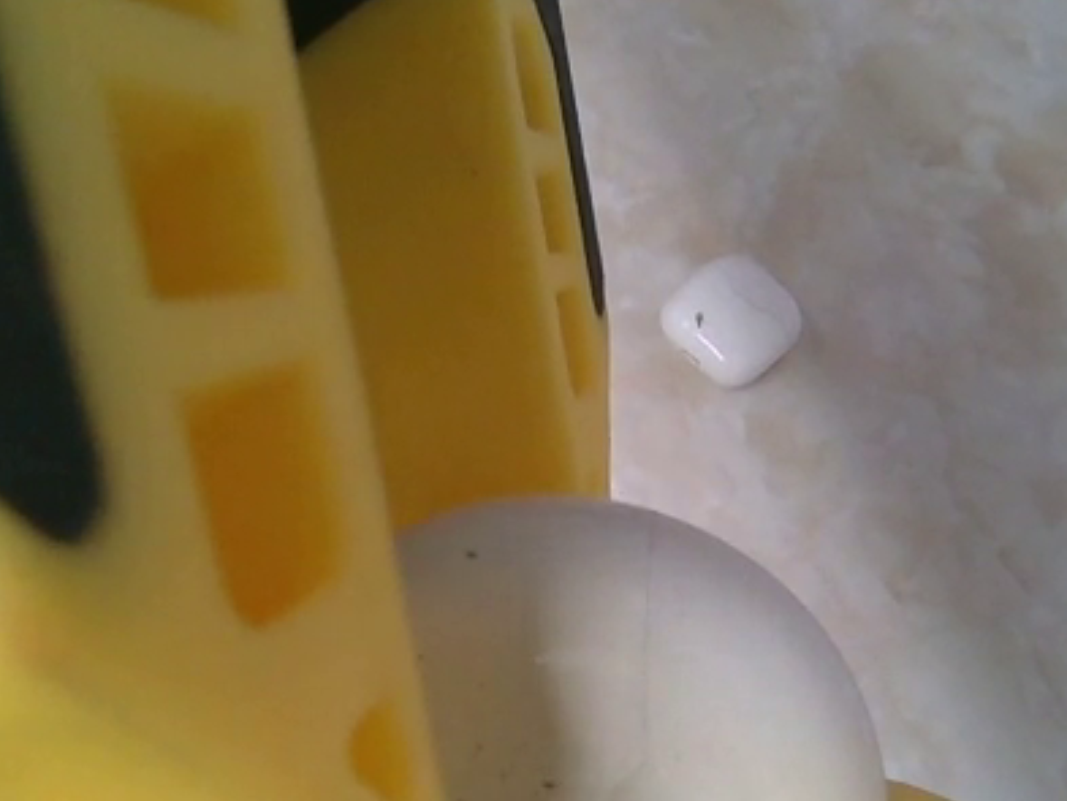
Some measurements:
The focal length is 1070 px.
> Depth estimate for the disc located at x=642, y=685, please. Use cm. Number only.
6.9
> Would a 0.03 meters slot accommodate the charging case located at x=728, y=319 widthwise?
nope
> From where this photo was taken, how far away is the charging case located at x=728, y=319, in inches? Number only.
15.3
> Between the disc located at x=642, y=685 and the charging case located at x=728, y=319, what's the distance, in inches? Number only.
13.1
